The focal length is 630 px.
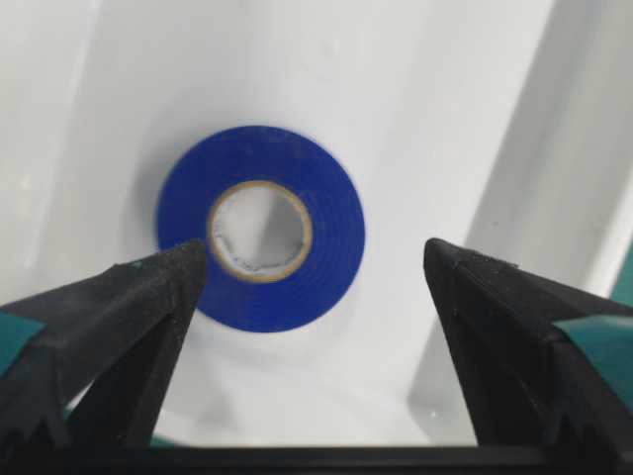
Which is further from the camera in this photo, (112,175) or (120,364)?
(112,175)

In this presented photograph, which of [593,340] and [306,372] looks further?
[306,372]

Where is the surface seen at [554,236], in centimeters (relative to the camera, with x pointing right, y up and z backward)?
(8.8, -0.1, -22.3)

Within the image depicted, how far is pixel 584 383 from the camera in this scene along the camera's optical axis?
88 mm

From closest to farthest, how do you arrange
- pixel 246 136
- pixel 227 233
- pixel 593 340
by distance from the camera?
pixel 593 340 < pixel 246 136 < pixel 227 233

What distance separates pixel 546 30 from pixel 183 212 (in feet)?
0.481

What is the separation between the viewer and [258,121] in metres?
0.236

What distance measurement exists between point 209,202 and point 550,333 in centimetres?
14.6

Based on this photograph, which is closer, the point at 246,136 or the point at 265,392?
the point at 246,136

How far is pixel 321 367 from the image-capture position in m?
0.249

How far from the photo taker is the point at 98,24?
233 mm

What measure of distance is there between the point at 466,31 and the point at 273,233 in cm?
10.3

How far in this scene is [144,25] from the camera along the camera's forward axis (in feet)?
0.764

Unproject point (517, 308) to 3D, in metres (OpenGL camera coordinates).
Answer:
(0.037, -0.013, -0.109)

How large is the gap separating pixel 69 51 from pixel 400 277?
5.89 inches

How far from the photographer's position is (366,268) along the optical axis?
24.4 centimetres

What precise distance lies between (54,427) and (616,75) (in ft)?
0.675

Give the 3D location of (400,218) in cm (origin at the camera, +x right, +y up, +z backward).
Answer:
(3.5, 0.6, -24.0)

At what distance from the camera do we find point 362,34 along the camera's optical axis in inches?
9.08

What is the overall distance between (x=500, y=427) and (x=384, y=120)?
5.43 inches

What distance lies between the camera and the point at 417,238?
242 mm

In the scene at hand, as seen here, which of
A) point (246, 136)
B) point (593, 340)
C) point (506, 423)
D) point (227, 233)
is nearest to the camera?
point (593, 340)

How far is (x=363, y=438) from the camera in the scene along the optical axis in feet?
0.778
